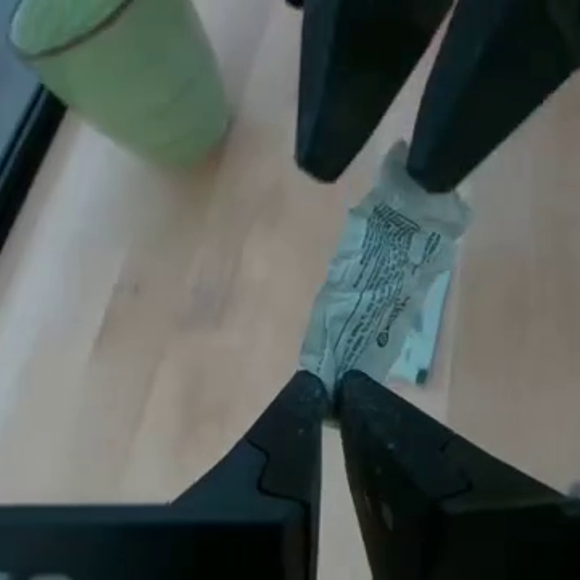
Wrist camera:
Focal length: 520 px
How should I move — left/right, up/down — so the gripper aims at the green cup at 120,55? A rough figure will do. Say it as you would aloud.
Left: eight centimetres / up: eight centimetres.

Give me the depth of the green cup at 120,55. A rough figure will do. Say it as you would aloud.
Twenty-four centimetres.

